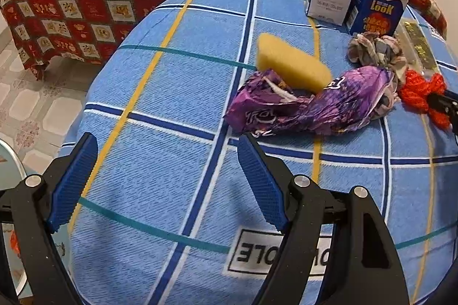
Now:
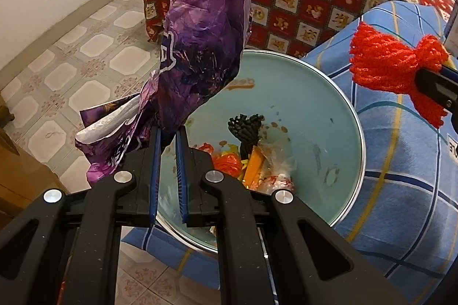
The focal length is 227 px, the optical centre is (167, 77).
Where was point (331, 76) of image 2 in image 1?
hidden
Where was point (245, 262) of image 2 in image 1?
on the gripper
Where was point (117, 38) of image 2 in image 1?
[13, 84]
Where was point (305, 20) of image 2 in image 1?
hidden
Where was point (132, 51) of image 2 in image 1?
[25, 95]
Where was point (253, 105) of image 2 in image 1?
hidden
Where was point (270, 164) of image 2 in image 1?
hidden
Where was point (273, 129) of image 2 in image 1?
hidden
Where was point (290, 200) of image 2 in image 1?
on the gripper
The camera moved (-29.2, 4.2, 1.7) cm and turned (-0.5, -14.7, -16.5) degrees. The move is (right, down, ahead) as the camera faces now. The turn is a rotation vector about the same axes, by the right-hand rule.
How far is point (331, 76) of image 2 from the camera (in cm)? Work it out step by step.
In image 1: hidden, so can't triangulate
Depth by eye ≈ 27.8 cm
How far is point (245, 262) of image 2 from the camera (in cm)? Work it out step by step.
In image 1: it moves with the camera, so can't triangulate
Depth by eye ≈ 3.8 cm
